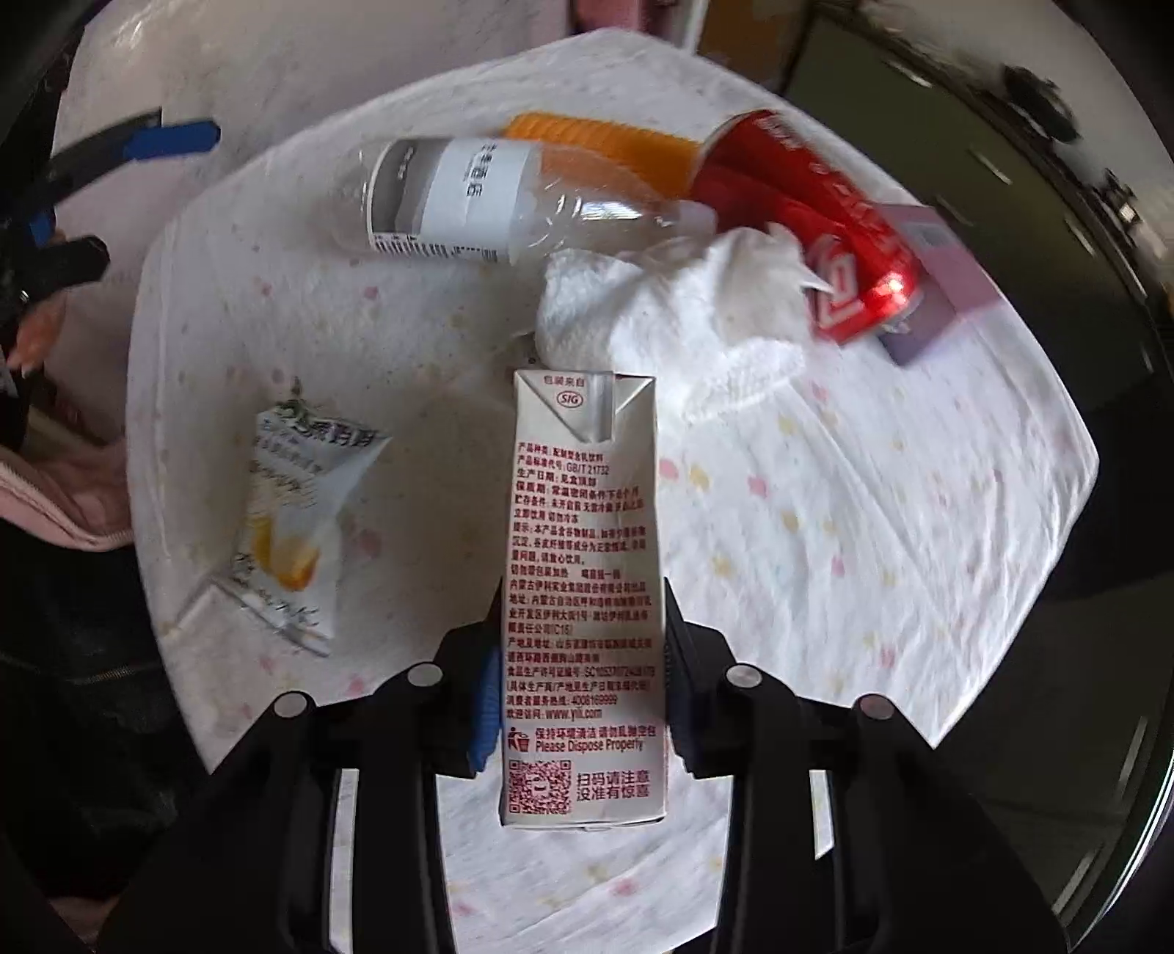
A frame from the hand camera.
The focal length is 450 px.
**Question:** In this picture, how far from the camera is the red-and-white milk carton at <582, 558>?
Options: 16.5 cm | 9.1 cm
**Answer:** 9.1 cm

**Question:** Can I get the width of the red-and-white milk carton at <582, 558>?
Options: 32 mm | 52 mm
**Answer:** 32 mm

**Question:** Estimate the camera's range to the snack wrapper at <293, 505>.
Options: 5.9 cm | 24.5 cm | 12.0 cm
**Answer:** 12.0 cm

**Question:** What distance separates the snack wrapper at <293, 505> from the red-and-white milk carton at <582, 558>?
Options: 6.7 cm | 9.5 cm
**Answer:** 9.5 cm

